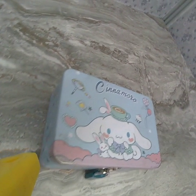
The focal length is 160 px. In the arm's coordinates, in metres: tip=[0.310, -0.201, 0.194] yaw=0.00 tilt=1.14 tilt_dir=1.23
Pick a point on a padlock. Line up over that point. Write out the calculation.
Padlock: pixel (95, 172)
Where the gripper would land: (39, 186)
Gap right in the picture ~ 0.066 m
Gap up in the picture ~ 0.020 m
Picture right, in the arm's axes = (cos(yaw), sin(yaw)) = (cos(0.00), sin(0.00)) = (1.000, 0.000)
Picture up, in the arm's axes = (-sin(yaw), cos(yaw)) = (0.000, 1.000)
Move = gap right * picture right + gap up * picture up = 0.066 * (1.000, 0.000) + 0.020 * (0.000, 1.000) = (0.066, 0.020) m
Goal = tip + move = (0.310, -0.201) + (0.066, 0.020) = (0.376, -0.181) m
Distance to move = sqrt(0.066**2 + 0.020**2) = 0.069 m
Lined up already (within 0.02 m)? 0.069 >= 0.02, so no
